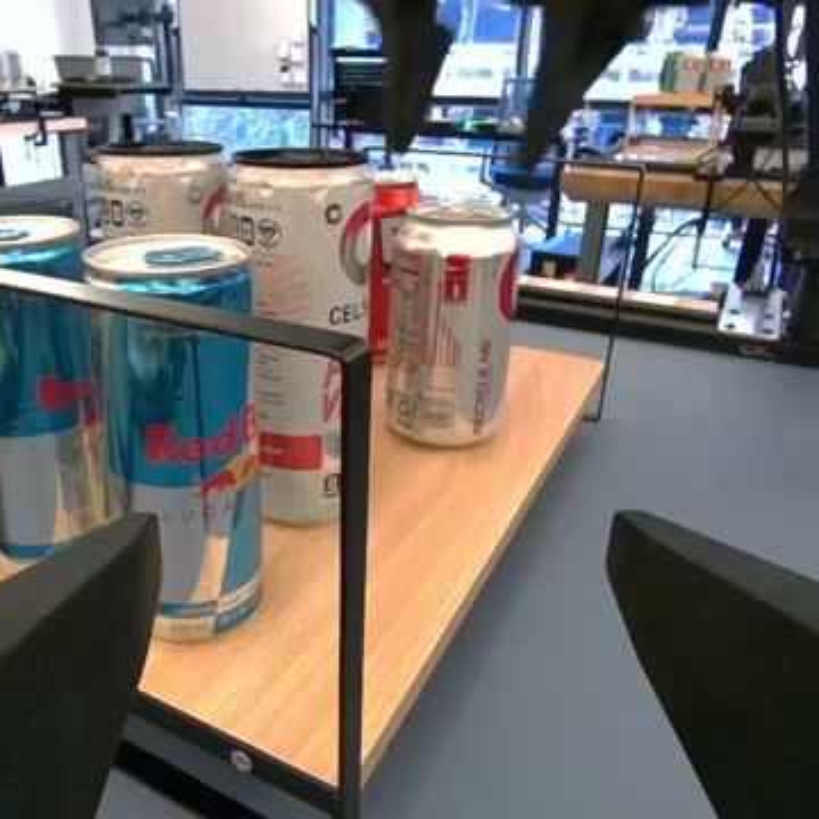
The Diet Coke can located at [453, 276] is roughly 61 mm across.
The distance between the camera and the red can located at [403, 185] comes out to 473 mm.
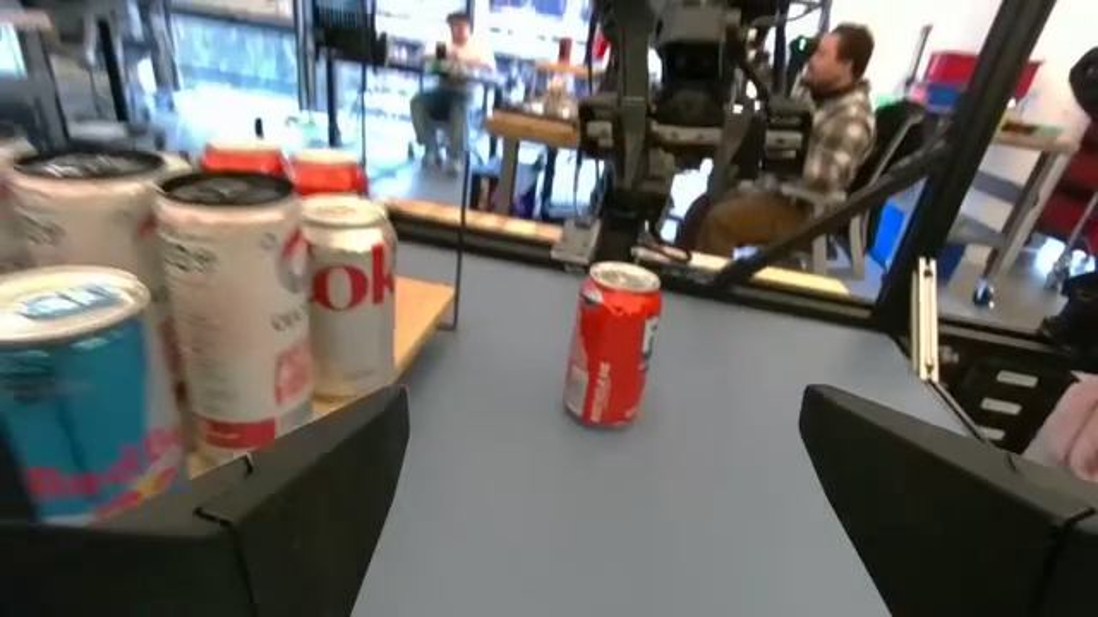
The red can located at [620, 292] is roughly 61 mm across.
The distance between the camera and the silver-and-red can located at [227, 211] comes out to 226 mm.
